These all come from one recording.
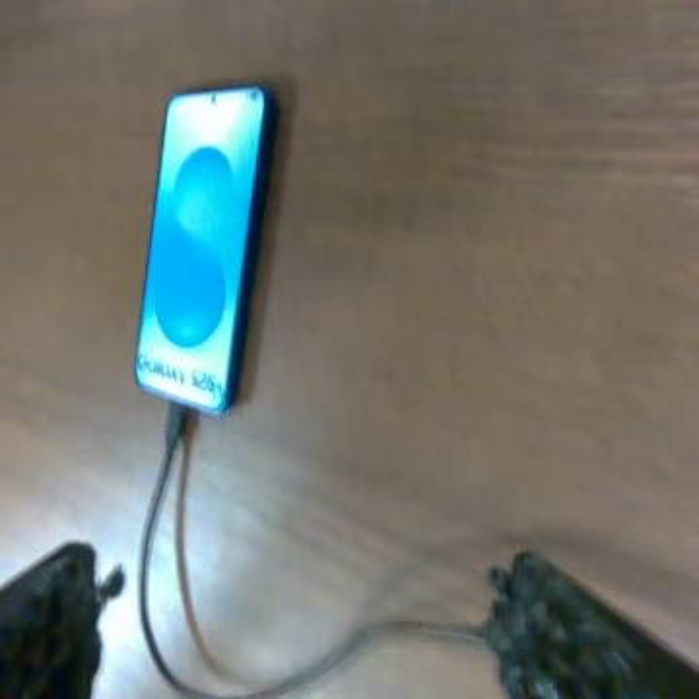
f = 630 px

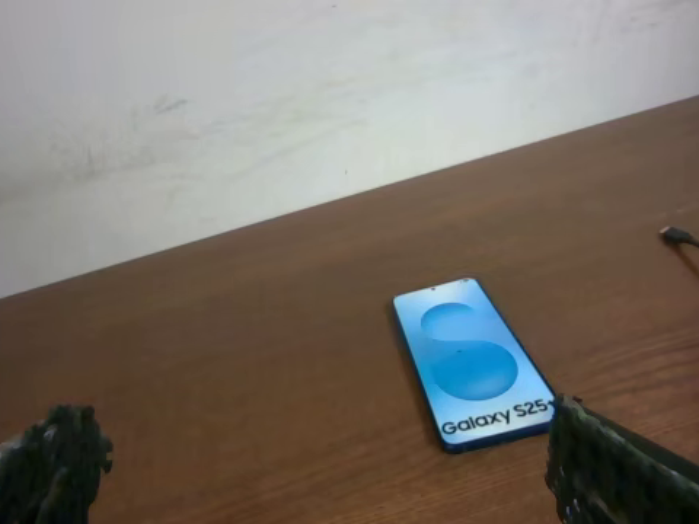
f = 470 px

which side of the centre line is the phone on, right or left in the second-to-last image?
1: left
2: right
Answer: 1: left
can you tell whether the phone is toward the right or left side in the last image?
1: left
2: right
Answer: 2: right
